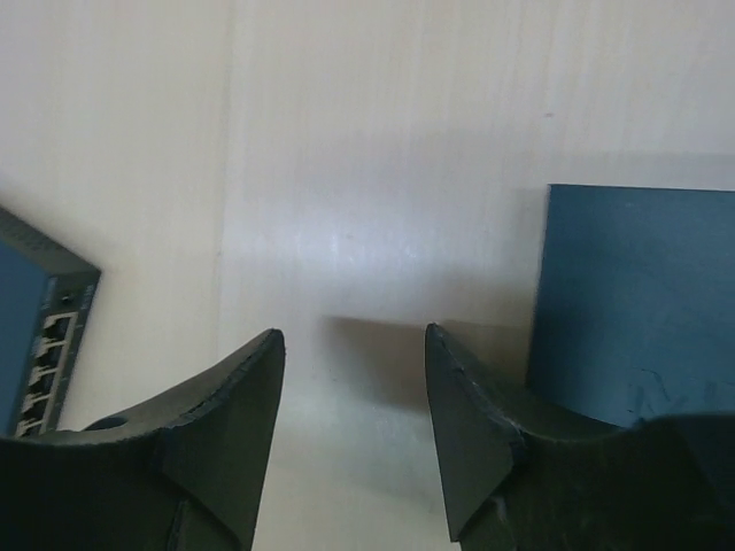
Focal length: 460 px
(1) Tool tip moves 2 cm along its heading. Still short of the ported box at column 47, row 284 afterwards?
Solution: Yes
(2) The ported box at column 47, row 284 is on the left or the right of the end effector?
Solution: left
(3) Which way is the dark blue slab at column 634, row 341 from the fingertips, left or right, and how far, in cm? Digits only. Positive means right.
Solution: +8.2
